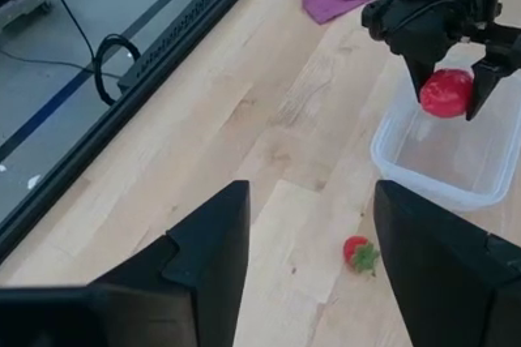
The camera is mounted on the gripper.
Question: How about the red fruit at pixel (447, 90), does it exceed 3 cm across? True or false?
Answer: True

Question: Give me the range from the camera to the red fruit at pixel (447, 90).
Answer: Looks like 38.0 cm.

